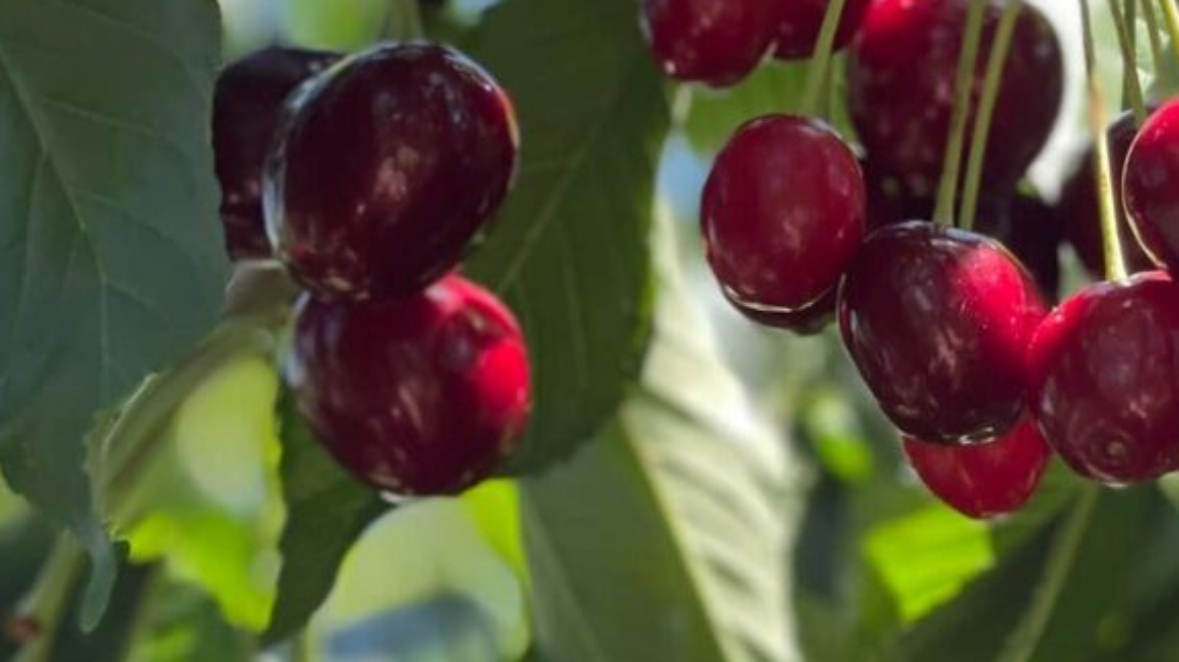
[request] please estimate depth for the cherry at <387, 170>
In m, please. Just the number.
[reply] 0.415
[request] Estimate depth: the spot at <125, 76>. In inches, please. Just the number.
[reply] 15.2
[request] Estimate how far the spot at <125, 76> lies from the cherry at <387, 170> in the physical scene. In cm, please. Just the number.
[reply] 3.7
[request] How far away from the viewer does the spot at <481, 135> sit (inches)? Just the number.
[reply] 16.7
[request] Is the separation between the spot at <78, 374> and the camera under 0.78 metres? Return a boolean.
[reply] True
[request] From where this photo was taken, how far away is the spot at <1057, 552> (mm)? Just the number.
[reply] 526
